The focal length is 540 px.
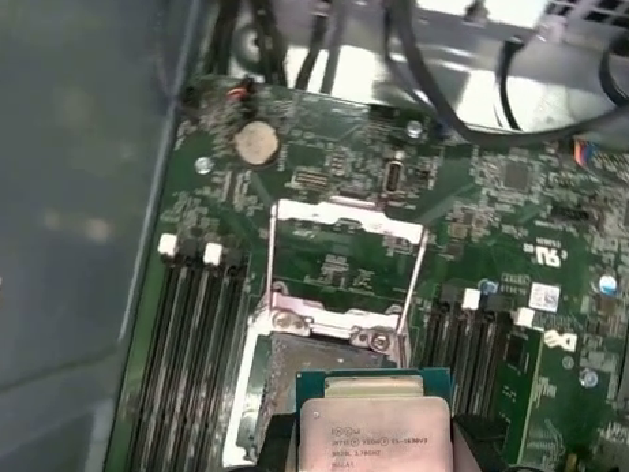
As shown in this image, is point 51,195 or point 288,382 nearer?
point 51,195

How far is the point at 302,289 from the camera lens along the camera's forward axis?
25.4cm

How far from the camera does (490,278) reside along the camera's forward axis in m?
0.248

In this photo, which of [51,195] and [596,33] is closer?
[51,195]

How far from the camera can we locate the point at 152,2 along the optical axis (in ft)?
0.704

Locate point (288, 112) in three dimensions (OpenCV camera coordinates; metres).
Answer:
(-0.012, -0.059, 0.259)

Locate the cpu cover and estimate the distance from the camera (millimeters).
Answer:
[347, 217], 254 millimeters

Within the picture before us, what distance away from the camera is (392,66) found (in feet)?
0.886

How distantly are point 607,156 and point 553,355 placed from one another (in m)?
0.097

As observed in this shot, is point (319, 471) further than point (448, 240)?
No

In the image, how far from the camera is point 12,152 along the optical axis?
0.483ft

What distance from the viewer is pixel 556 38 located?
0.869 ft

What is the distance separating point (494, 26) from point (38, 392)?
0.199 metres

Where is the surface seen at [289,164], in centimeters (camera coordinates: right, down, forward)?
(-1.1, -3.4, 25.7)

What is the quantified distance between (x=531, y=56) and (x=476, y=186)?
0.076 m

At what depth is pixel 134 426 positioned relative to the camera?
0.828ft

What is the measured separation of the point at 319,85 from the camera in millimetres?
274

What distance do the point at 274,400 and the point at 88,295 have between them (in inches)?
3.65
